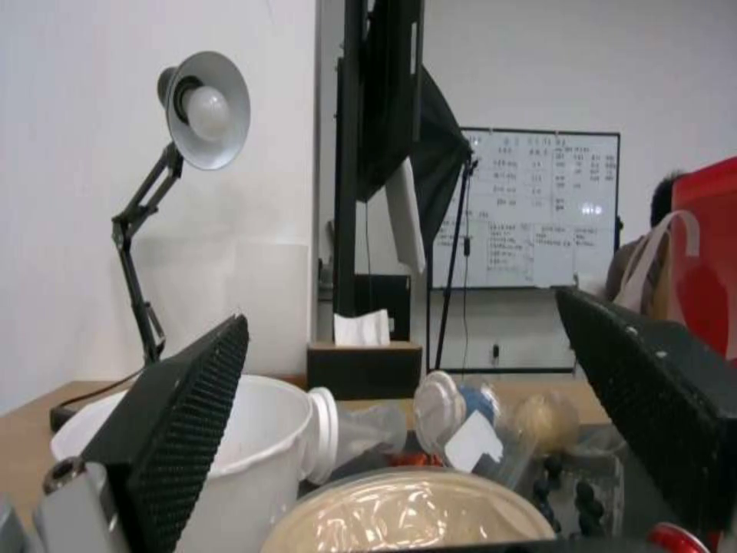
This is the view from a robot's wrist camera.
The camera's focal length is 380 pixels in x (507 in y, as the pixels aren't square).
Q: i need the depth for the spot at pixel (484, 169)
A: about 2646 millimetres
Q: i need the depth for the spot at pixel (221, 194)
A: about 766 millimetres
Q: i need the depth for the spot at pixel (582, 442)
A: about 547 millimetres
Q: i need the depth for the spot at pixel (305, 208)
A: about 787 millimetres
Q: i need the depth for the spot at pixel (682, 149)
A: about 2775 millimetres
